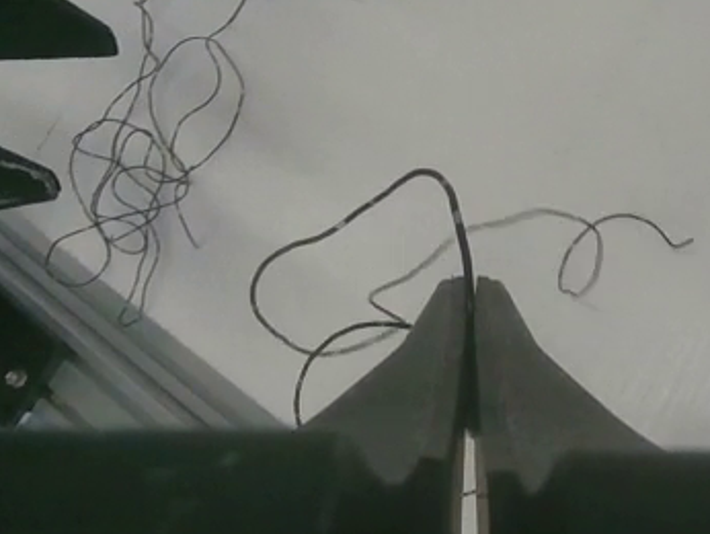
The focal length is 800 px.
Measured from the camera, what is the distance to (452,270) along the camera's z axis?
19.01 inches

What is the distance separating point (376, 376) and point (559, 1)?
1.485 feet

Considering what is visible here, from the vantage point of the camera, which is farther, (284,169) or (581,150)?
(284,169)

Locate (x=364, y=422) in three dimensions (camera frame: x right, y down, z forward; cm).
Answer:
(0.1, 1.6, 8.4)

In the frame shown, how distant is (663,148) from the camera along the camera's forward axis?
17.36 inches

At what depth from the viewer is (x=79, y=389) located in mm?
586

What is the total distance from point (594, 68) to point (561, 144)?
53 mm

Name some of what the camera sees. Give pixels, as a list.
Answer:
- single cable (425, 179)

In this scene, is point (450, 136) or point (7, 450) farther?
point (450, 136)

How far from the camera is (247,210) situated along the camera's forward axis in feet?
1.83

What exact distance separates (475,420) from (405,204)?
0.42 meters

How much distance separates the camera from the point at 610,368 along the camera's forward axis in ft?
1.41

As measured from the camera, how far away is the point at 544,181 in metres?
0.47

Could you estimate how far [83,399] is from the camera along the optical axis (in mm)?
582

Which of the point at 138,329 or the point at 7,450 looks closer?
the point at 7,450

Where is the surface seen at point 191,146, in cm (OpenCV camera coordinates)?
(-11.5, -8.8, 59.3)

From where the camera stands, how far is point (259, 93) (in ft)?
1.90

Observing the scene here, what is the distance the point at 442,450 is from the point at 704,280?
1.272ft
